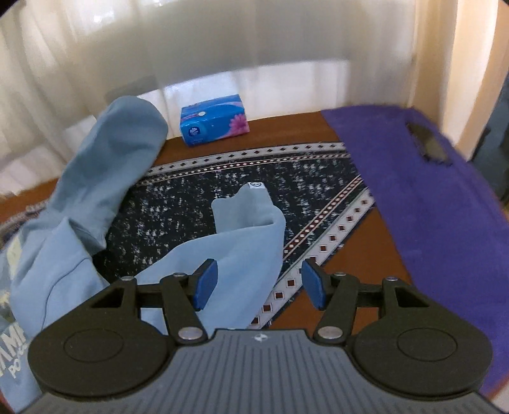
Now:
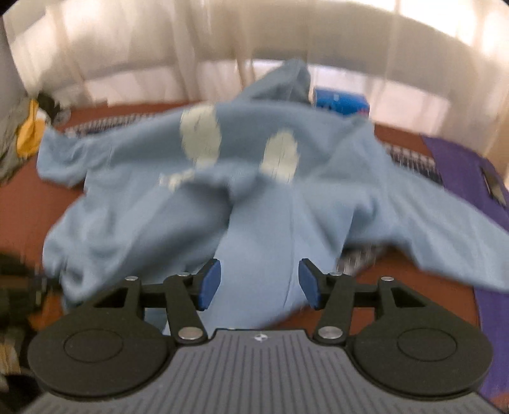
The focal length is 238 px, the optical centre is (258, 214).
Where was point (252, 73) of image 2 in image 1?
hidden
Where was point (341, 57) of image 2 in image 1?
[194, 63]
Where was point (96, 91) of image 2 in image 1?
[2, 186]
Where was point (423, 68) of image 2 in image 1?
[299, 34]
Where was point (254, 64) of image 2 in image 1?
hidden
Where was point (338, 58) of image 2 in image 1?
[191, 66]
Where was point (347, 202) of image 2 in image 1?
hidden
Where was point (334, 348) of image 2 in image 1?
on the gripper
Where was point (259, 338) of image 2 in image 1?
on the gripper
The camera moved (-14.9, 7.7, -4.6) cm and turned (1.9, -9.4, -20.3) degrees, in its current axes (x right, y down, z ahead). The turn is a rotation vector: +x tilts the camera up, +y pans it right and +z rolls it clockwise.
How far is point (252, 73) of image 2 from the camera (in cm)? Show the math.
Match in image 1: hidden, so can't triangulate
Estimated depth ≈ 53.3 cm
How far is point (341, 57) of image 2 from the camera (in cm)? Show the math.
Match in image 1: (194, 63)
Lens distortion: too large to triangulate
Estimated depth ≈ 44.7 cm
